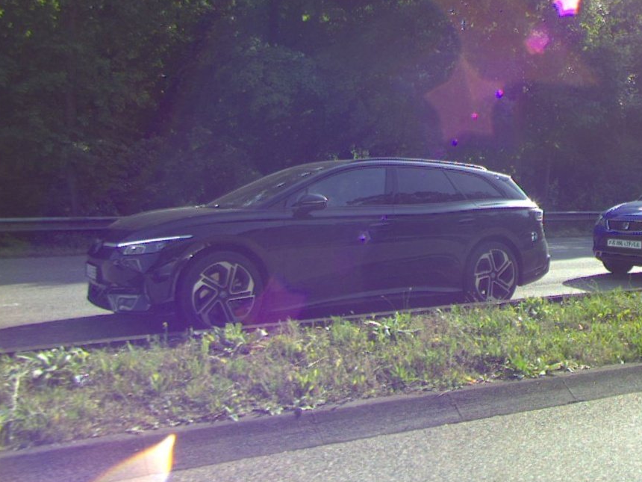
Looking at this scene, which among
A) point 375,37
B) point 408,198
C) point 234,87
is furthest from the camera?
point 375,37

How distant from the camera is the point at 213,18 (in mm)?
22881

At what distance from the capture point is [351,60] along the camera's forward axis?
2318 cm

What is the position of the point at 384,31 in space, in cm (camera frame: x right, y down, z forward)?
(202, -630, 2251)

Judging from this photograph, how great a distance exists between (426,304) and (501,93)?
16.2m

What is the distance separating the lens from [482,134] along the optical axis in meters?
39.0

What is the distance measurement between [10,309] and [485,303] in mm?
4687

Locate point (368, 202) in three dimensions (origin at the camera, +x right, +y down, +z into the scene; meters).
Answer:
(0.50, -0.39, 7.57)

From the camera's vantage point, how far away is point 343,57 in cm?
2326

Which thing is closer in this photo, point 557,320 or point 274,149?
point 557,320

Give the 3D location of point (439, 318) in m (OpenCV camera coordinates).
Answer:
(1.01, 0.63, 6.19)

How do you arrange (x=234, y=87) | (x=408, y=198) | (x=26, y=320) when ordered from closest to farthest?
(x=26, y=320), (x=408, y=198), (x=234, y=87)

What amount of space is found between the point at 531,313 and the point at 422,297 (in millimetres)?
1665

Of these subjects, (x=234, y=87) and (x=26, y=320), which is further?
(x=234, y=87)

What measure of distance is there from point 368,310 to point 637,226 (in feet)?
17.1

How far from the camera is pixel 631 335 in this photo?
6023mm

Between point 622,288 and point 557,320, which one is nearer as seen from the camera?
point 557,320

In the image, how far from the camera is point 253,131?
2701cm

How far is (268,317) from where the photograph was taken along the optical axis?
7017 millimetres

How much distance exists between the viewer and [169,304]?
20.4 ft

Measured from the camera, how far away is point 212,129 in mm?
25025

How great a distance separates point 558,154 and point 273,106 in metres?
11.6

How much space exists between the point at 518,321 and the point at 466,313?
46 cm
